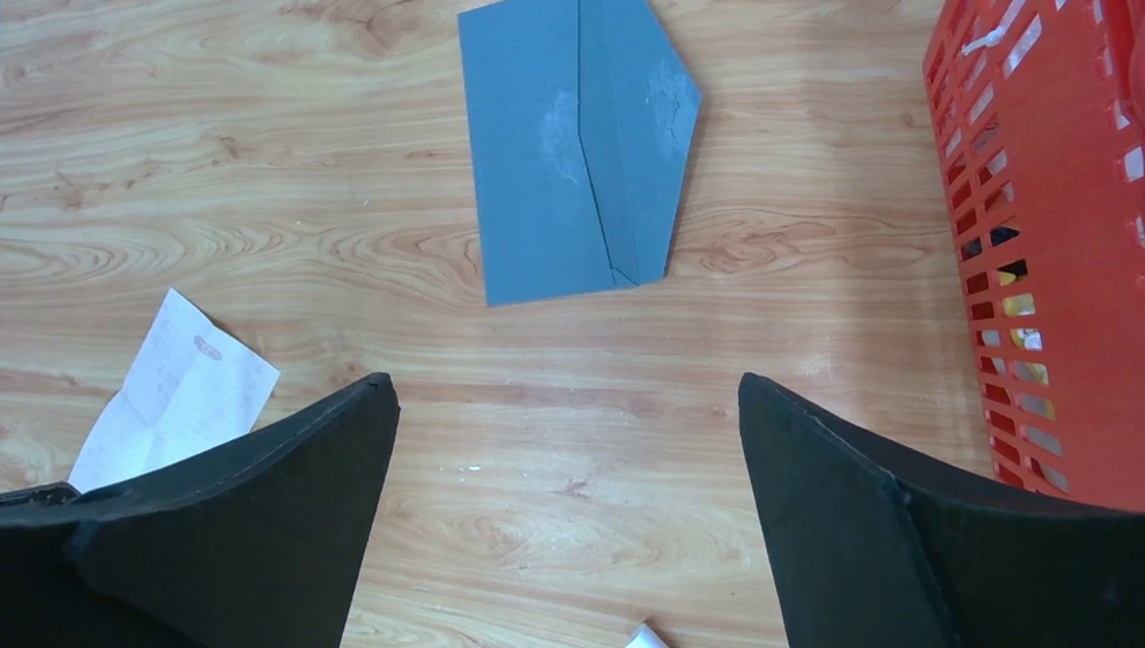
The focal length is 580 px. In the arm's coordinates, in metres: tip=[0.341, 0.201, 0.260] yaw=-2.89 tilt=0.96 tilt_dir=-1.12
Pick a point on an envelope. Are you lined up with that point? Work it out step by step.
Envelope: at (574, 149)
Going straight down, the gripper lands at: (664, 369)
Gap right in the image ≈ -0.058 m
Gap up in the image ≈ 0.153 m
Image right, in the arm's axes = (cos(yaw), sin(yaw)) = (cos(-2.89), sin(-2.89)) = (-0.969, -0.249)
Image up, in the arm's axes = (-sin(yaw), cos(yaw)) = (0.249, -0.969)
Move = gap right * image right + gap up * image up = -0.058 * (-0.969, -0.249) + 0.153 * (0.249, -0.969) = (0.094, -0.134) m
New position = tip + move = (0.341, 0.201) + (0.094, -0.134) = (0.435, 0.067) m
Distance to move = sqrt(0.094^2 + (-0.134)^2) = 0.164 m
Lined up (within 0.02 m)? 0.164 >= 0.02, so no
